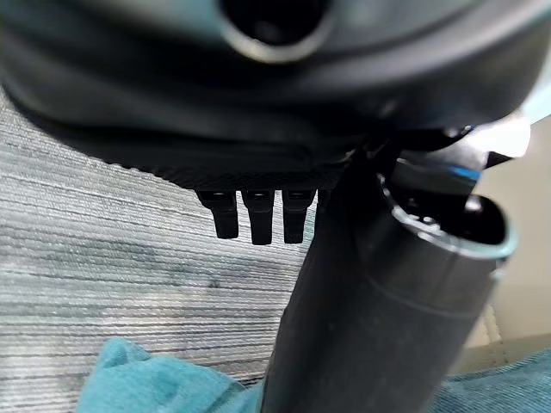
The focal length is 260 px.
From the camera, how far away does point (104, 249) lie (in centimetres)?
28.7

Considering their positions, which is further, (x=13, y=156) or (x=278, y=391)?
(x=13, y=156)

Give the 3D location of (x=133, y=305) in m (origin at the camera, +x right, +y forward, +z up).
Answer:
(-0.170, 0.289, -0.098)

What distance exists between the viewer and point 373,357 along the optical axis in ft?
0.235

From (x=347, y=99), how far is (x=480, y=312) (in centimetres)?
6.0

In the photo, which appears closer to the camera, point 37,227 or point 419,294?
point 419,294

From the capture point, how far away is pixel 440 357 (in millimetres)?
70

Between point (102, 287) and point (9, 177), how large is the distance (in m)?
0.142

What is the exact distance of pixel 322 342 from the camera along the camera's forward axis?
7.7cm

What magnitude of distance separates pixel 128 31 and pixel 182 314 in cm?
32.4

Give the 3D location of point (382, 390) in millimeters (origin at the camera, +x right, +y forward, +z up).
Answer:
(27, 74, -49)

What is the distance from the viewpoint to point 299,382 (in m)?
0.086

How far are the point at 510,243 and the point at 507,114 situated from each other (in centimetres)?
3.2

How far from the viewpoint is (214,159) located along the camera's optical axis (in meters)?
0.064

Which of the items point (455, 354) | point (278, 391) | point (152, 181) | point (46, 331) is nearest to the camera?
point (455, 354)

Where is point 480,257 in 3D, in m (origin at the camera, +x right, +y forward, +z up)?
(0.045, 0.061, -0.010)

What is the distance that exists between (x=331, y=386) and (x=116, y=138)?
0.292 ft

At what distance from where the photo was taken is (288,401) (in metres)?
0.089

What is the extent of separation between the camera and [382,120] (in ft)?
0.188

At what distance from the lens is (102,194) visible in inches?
11.87

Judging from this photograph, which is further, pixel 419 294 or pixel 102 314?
pixel 102 314

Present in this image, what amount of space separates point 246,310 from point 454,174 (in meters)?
0.340

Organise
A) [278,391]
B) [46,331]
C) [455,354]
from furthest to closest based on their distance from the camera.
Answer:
[46,331] → [278,391] → [455,354]
